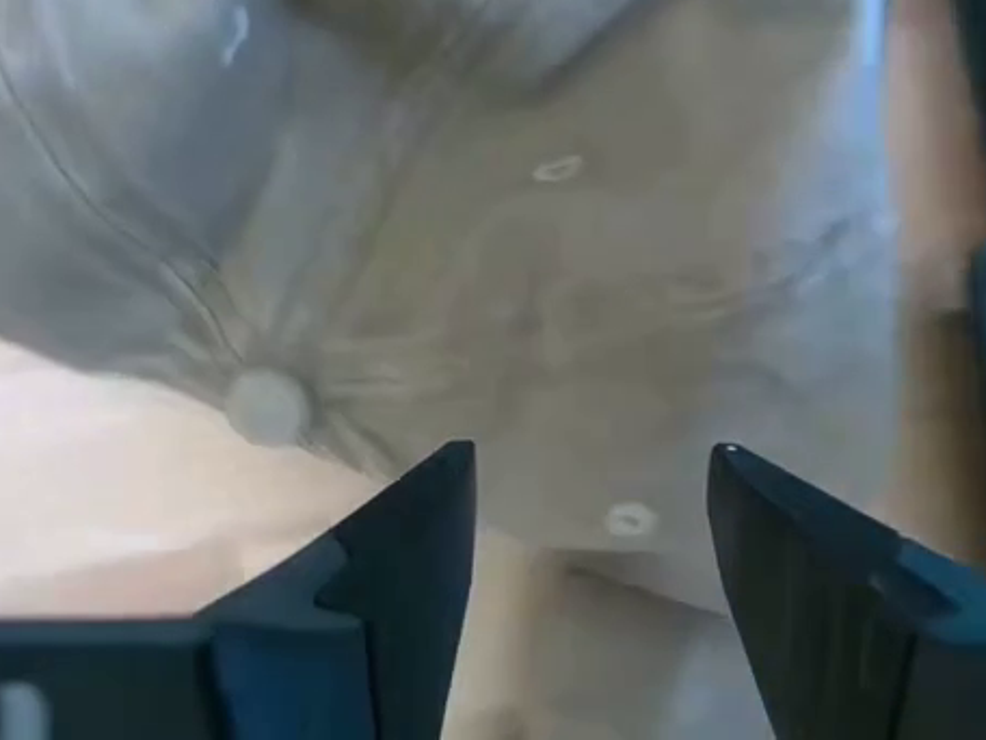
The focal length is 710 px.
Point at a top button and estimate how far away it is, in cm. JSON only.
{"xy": [269, 403], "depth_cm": 13.6}
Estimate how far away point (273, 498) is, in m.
0.163
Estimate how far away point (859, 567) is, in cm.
6.7
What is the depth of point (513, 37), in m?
0.124
